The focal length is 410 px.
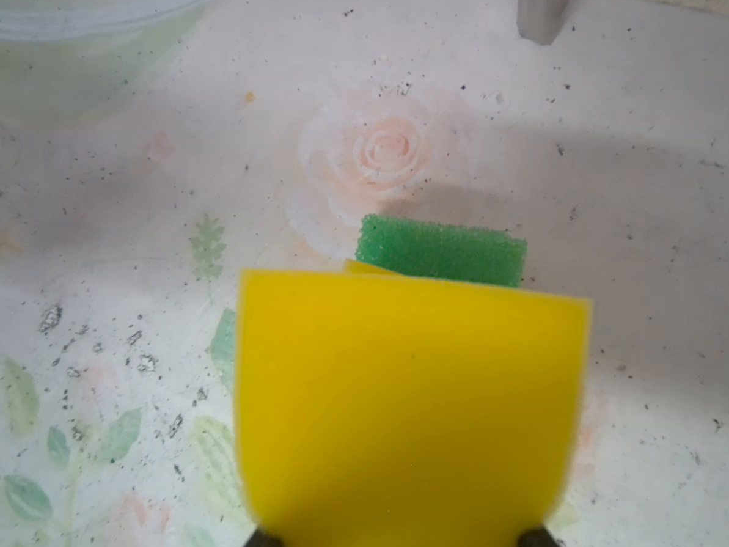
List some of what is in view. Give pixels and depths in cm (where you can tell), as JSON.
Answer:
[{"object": "clear plastic bowl", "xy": [78, 10]}, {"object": "thick bright yellow sponge", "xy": [408, 396], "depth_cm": 7.7}]

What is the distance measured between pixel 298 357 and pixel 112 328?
21.0 cm

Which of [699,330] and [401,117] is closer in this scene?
[699,330]

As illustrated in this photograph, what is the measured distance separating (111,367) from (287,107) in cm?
16.8

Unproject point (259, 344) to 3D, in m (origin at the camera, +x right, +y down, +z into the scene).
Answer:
(-0.021, 0.014, 0.085)

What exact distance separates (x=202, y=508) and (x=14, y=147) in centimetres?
24.0

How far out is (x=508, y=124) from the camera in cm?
20.4

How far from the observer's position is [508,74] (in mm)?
207

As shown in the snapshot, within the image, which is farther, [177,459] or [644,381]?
[177,459]

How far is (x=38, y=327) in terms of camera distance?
0.260 meters

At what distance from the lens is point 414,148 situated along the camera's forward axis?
8.45 inches

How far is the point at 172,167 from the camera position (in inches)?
9.86

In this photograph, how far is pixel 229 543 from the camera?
0.214m

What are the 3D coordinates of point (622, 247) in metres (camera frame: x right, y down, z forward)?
(0.121, -0.011, 0.183)

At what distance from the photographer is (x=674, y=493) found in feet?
0.545

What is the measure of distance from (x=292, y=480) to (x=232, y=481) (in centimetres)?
16.2

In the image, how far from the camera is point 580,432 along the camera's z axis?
0.586ft

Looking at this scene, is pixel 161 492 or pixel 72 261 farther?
pixel 72 261
